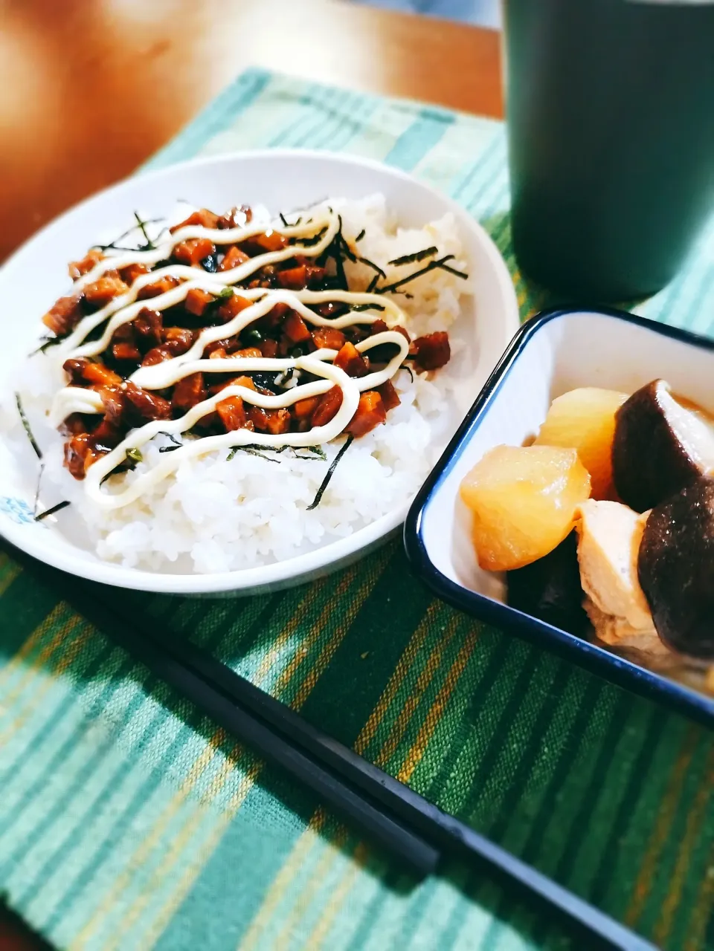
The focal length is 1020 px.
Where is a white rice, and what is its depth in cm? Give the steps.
Location: (255, 484)
Endpoints: (95, 549), (468, 290)
Span in pixels = √((468 - 95)² + (549 - 290)²) = 454 px
True span ≈ 15.2 cm
Distance from the camera = focal length · true span / span in pixels = 1020 · 15.2 / 454 = 34.1 cm
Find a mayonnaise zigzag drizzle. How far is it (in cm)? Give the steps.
Location: (211, 335)
Endpoints: (51, 414), (380, 295)
Span in pixels = √((380 - 51)² + (414 - 295)²) = 350 px
True span ≈ 12.3 cm
Distance from the camera = focal length · true span / span in pixels = 1020 · 12.3 / 350 = 35.8 cm
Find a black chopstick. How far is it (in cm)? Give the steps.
Location: (280, 752)
Endpoints: (65, 598), (434, 866)
Span in pixels = √((434 - 65)² + (866 - 598)²) = 456 px
True span ≈ 13.0 cm
Distance from the camera = focal length · true span / span in pixels = 1020 · 13.0 / 456 = 29.1 cm
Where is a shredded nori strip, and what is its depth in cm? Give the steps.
Location: (424, 271)
Endpoints: (377, 289), (454, 267)
Span in pixels = √((454 - 377)² + (289 - 267)²) = 80 px
True span ≈ 3.0 cm
Distance from the camera = focal length · true span / span in pixels = 1020 · 3.0 / 80 = 38.2 cm
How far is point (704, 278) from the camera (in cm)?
38.8
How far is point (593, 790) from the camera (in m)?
0.284
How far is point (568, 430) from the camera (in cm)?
30.4
